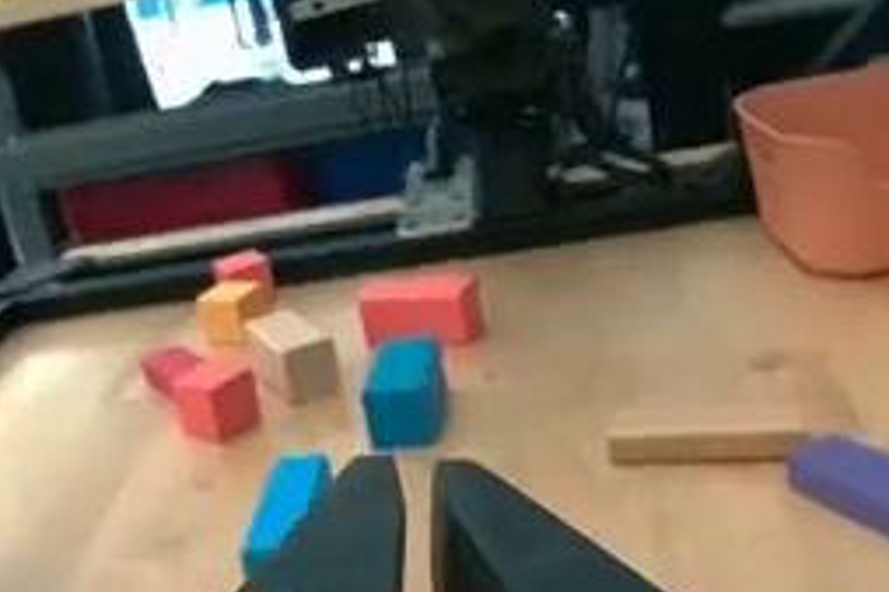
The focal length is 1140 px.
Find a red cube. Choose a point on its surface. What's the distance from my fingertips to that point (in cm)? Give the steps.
Where the fingertips would meet: pixel (422, 526), depth ≈ 11.0 cm
Red cube: pixel (218, 397), depth ≈ 56.5 cm
Forward = object depth - fingertip depth = 56.5 - 11.0 = 45.5 cm
Right of the fingertips ≈ -5.9 cm
Down from the fingertips ≈ 1.6 cm
Distance = sqrt(forward^2 + right^2 + down^2) = sqrt(45.5^2 + (-5.9)^2 + 1.6^2) = 45.9 cm
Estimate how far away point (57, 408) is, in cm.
65.5
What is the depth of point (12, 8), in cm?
221.5
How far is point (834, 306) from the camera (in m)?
0.568
